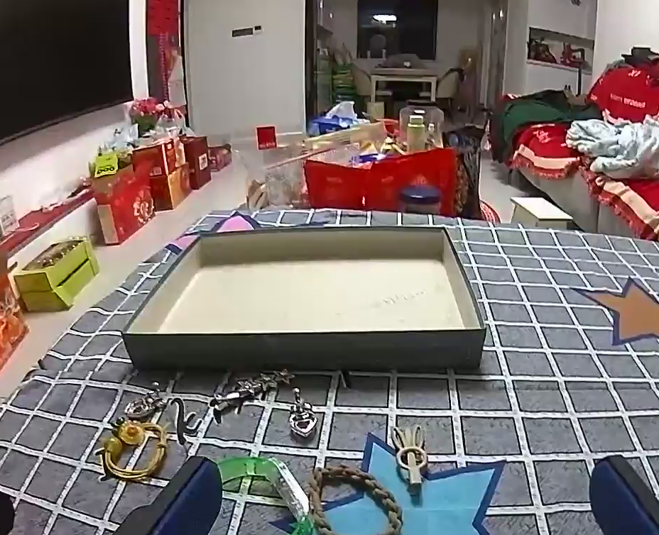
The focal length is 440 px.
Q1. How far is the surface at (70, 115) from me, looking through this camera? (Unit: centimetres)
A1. approximately 215.8 cm

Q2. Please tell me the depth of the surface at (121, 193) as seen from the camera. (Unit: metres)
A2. approximately 2.216 m

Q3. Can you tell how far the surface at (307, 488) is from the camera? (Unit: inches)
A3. approximately 9.0 in

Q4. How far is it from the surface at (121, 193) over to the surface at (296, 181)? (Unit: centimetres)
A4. approximately 162.9 cm

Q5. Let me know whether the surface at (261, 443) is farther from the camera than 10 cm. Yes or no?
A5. yes

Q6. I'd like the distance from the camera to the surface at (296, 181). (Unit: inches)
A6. approximately 40.1 in

